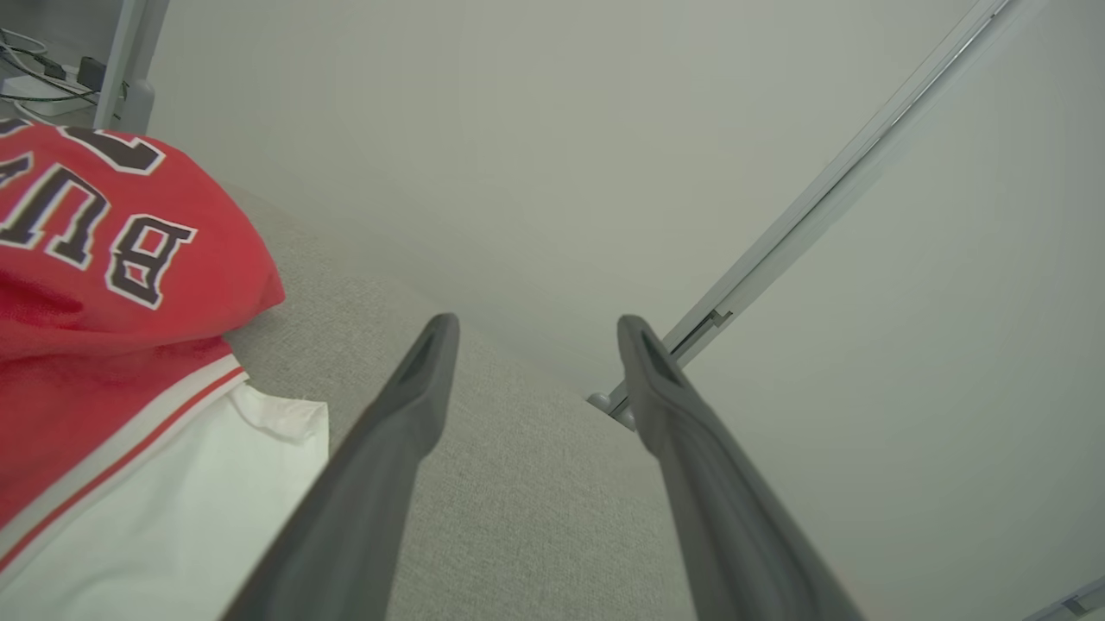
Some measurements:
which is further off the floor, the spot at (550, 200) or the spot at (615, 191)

The spot at (615, 191)

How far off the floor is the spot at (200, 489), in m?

0.000 m

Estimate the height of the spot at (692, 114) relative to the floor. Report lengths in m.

0.343 m

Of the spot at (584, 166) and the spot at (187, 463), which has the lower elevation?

The spot at (187, 463)

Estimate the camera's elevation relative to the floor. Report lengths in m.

0.214 m

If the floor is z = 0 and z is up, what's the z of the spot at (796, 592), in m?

0.188 m

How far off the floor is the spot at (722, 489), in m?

0.186 m

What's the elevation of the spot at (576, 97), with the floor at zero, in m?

0.269 m

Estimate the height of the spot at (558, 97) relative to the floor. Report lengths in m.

0.255 m

